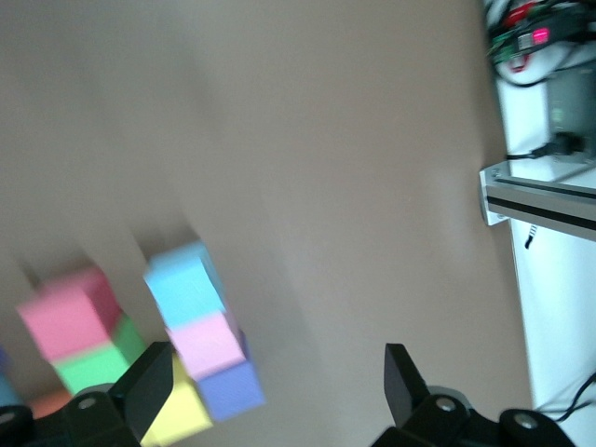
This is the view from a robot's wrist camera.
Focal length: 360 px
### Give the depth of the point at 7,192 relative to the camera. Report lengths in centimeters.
About 35.6 centimeters

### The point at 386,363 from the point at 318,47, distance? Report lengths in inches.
About 13.7 inches

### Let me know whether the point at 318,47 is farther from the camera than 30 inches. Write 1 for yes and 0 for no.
0

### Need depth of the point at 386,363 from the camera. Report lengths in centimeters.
About 14.7 centimeters

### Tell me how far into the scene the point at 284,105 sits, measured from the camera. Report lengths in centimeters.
About 39.6 centimeters

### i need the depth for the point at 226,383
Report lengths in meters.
About 0.392 meters

